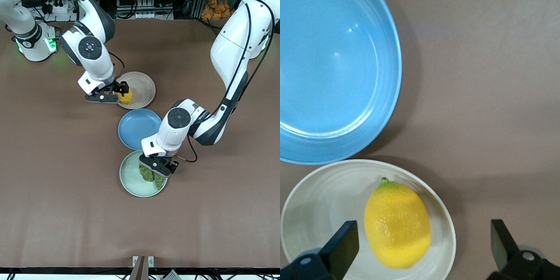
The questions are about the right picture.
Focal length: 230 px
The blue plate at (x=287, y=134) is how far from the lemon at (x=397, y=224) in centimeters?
15.6

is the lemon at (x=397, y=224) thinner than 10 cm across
yep

